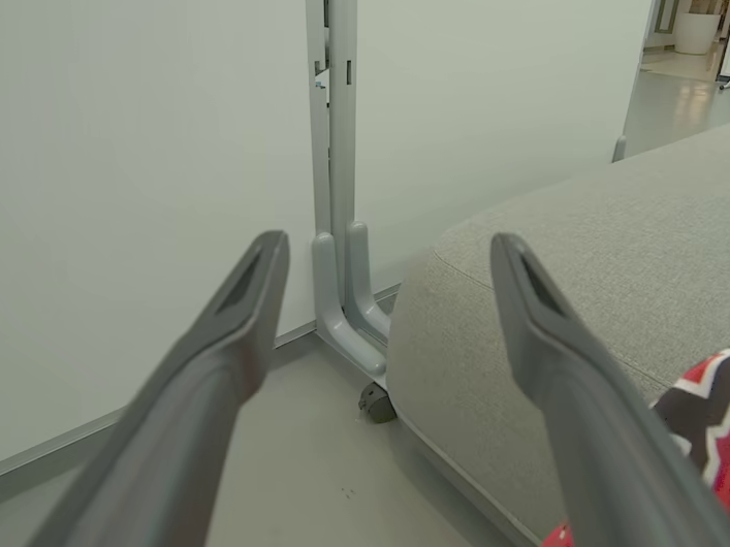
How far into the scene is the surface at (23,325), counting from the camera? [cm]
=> About 55.4 centimeters.
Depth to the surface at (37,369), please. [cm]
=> That's 58.5 centimeters.
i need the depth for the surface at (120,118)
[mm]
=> Maybe 527 millimeters.
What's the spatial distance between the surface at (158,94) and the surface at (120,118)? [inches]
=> I get 1.9 inches.
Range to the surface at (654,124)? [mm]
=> About 2275 millimeters.
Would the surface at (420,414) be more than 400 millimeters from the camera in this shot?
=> yes
